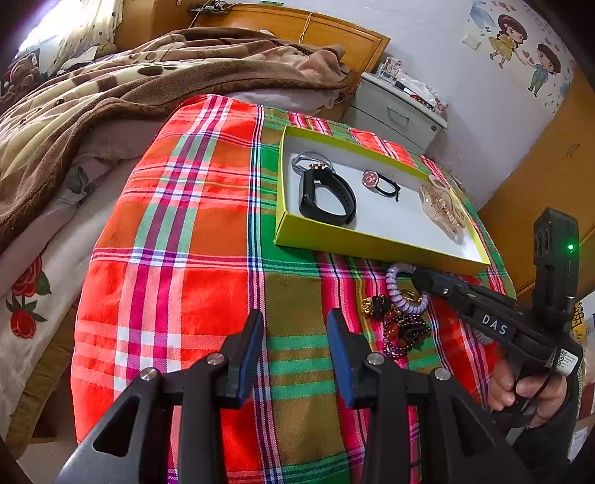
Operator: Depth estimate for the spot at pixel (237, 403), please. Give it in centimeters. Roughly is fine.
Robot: About 6 centimeters
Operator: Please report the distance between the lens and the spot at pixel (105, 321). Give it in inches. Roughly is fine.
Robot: About 4 inches
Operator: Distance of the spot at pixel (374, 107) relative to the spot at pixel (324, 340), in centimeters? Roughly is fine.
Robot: About 94 centimeters
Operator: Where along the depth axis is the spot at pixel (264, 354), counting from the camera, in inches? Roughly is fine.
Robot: About 5 inches
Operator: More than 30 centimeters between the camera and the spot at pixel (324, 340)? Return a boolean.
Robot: False
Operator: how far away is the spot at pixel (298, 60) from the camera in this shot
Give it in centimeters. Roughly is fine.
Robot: About 71 centimeters
